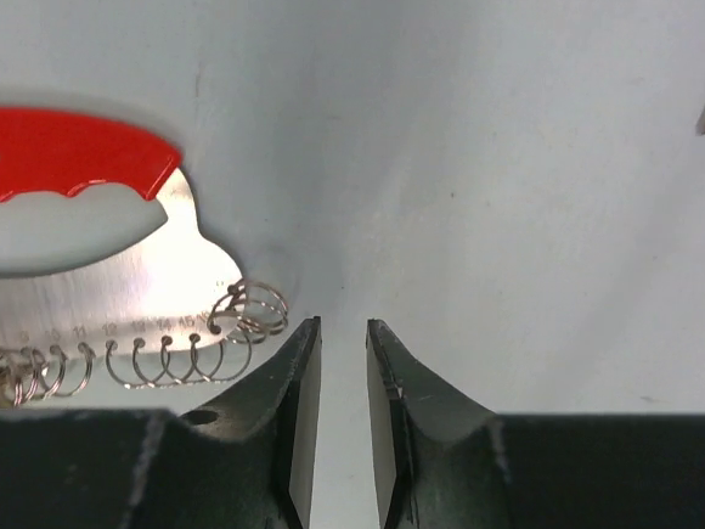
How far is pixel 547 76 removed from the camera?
0.175 meters

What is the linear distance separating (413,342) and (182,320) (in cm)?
9.4

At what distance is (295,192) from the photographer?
0.176 meters

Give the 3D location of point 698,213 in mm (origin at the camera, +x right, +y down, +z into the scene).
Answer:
(146, -22, 200)

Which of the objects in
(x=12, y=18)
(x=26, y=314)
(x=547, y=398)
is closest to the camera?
(x=12, y=18)

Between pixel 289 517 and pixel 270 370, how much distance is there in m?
0.029

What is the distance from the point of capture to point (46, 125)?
15.7 centimetres

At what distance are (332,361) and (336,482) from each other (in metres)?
0.063

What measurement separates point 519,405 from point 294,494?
157mm

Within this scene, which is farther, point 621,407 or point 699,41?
point 621,407

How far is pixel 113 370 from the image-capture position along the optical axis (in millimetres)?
186

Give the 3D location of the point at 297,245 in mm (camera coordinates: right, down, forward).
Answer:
(-21, -7, 181)

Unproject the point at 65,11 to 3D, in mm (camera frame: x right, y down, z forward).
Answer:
(-91, -80, 150)

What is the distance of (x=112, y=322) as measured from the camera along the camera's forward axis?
181 mm

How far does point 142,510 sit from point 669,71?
219mm

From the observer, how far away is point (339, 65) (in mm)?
165

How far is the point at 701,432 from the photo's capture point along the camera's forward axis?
33 mm

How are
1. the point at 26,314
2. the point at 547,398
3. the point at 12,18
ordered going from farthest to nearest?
the point at 547,398 > the point at 26,314 > the point at 12,18

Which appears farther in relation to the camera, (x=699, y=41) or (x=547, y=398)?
(x=547, y=398)

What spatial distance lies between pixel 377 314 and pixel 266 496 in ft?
0.431

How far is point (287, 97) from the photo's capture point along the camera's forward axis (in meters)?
0.166

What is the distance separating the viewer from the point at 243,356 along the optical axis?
0.192 meters

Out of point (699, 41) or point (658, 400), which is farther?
point (658, 400)
